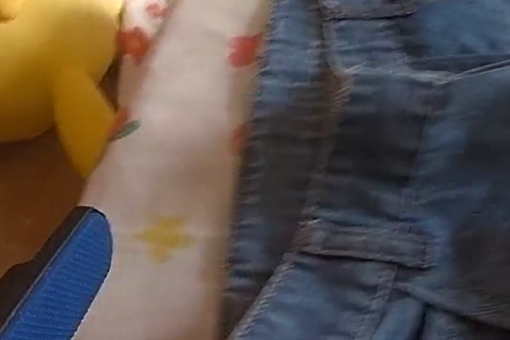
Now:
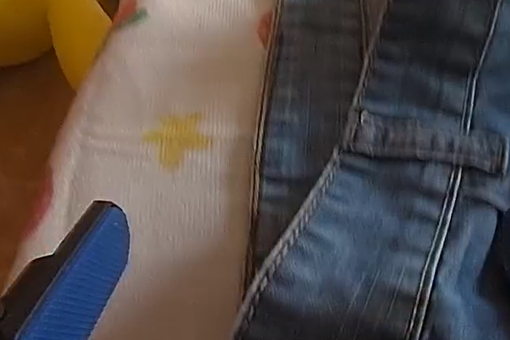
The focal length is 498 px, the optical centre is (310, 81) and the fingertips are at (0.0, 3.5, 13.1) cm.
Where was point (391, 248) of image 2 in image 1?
[326, 331]
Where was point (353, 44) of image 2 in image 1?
[311, 154]
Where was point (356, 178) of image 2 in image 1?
[303, 273]
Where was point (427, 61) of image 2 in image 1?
[369, 174]
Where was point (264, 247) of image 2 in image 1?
[229, 327]
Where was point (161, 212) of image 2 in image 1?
[151, 297]
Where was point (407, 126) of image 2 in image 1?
[347, 231]
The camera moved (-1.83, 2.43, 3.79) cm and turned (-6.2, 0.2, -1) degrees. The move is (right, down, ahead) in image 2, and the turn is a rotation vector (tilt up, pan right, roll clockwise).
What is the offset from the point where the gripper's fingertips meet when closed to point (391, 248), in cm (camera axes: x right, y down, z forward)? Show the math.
In image 1: (326, 331)
Lens distortion: large, but it mostly cancels out here
Without the rotation = (326, 331) rotated by (6.2, -0.2, 1) degrees = (320, 267)
Parallax in x = 320 - 391 = -71 px
Pixels from centre = 320 - 310 = 10 px
Depth = (focal length · move right - pixels from centre · move ahead) / parallax = (498 · (-1.83) - 10 · 3.79) / (-71) = (-911.34 - 37.9) / (-71) = -949.24 / (-71) = 13.4 cm
Right of the camera ≈ 2.3 cm
Down from the camera ≈ 4.7 cm
Offset = (right, down, depth) - fingertips = (2.3, 4.7, 13.4) - (0.0, 3.5, 13.1) = (2.3, 1.2, 0.3) cm
Is that point where the fingertips would close? maybe
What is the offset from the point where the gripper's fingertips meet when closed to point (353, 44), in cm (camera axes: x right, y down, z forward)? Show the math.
In image 1: (311, 154)
Lens distortion: small
Without the rotation = (311, 154) rotated by (6.2, -0.2, 1) degrees = (308, 100)
Parallax in y = 100 - 44 = 56 px
Pixels from centre = 100 - 81 = 19 px
Depth = (focal length · move down - pixels from centre · move ahead) / parallax = (498 · 2.43 - 19 · 3.79) / 56 = (1210.14 - 72.01) / 56 = 1138.13 / 56 = 20.3 cm
Right of the camera = (x - centre x) · depth / focal length = (353 - 310) · 20.3 / 498 = 1.8 cm
Down from the camera = (y - centre y) · depth / focal length = (44 - 81) · 20.3 / 498 = -1.5 cm
Offset = (right, down, depth) - fingertips = (1.8, -1.5, 20.3) - (0.0, 3.5, 13.1) = (1.8, -5.0, 7.2) cm
Is that point where the fingertips would close? no
